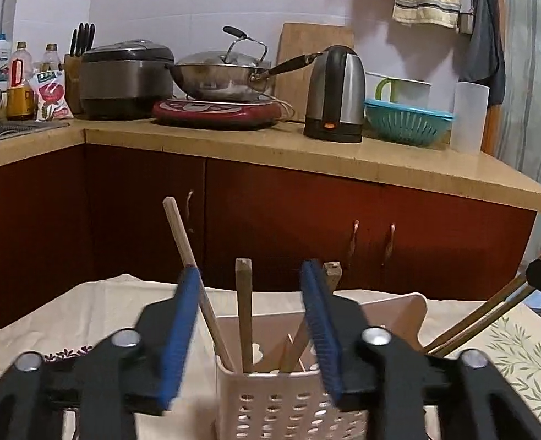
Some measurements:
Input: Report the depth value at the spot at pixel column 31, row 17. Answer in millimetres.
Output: 898 millimetres
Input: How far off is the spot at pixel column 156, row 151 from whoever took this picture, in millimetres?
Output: 719 millimetres
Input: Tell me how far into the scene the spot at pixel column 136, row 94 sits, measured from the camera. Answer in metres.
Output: 0.859 metres
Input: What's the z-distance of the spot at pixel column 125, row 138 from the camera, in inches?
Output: 28.5 inches
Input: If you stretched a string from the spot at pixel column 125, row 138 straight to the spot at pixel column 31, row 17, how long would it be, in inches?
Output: 33.8 inches
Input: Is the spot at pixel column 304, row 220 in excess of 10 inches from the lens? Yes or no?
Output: Yes
